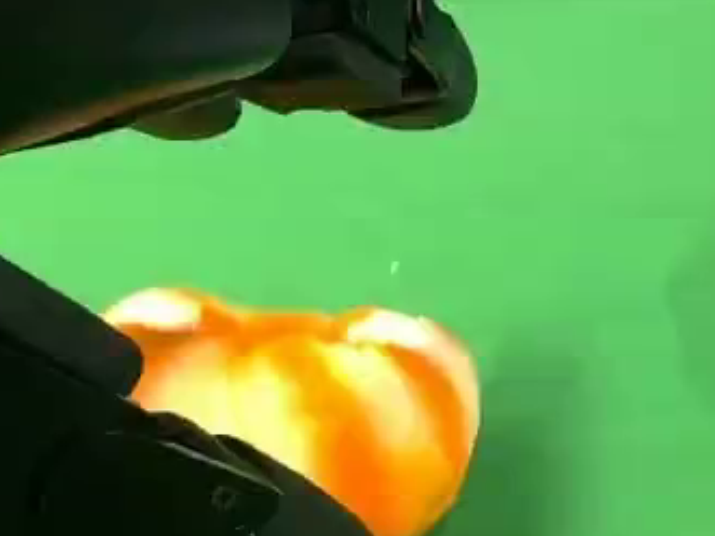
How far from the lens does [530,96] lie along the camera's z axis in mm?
361

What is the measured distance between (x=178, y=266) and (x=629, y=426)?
6.43 inches

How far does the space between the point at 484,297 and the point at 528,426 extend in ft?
0.181

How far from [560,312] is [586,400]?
36 millimetres

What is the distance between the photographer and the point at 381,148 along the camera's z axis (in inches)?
13.66

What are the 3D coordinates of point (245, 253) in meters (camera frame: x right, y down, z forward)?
(-0.039, -0.005, 0.293)

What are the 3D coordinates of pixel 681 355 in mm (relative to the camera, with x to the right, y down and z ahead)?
(78, 21, 210)

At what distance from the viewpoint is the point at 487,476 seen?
0.617 ft

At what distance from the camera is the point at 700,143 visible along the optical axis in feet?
0.983

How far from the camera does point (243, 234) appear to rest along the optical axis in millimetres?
306

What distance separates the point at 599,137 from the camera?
317mm

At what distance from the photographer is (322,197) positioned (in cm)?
31.8

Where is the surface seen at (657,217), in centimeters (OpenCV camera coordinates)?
(9.1, -1.5, 26.5)

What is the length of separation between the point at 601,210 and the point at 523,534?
13.2cm

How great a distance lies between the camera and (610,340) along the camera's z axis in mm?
220

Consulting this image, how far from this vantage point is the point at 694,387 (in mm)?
200
